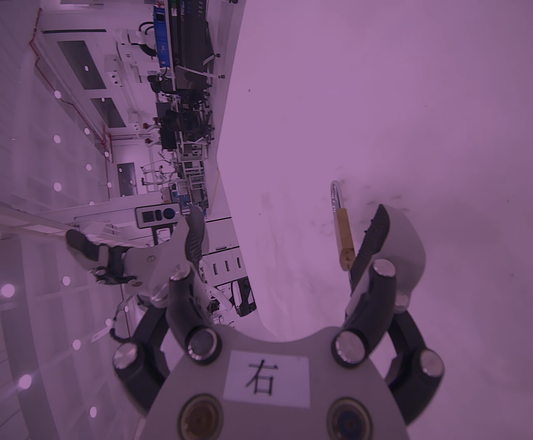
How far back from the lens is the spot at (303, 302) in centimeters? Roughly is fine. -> 32 cm
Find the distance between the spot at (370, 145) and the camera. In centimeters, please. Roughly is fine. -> 15 cm
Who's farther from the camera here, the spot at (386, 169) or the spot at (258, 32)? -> the spot at (258, 32)
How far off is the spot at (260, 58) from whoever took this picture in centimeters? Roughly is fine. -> 28 cm
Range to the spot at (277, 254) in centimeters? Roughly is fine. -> 37 cm
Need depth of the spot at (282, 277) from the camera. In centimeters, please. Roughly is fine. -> 37 cm
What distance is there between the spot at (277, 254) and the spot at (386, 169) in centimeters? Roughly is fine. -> 27 cm
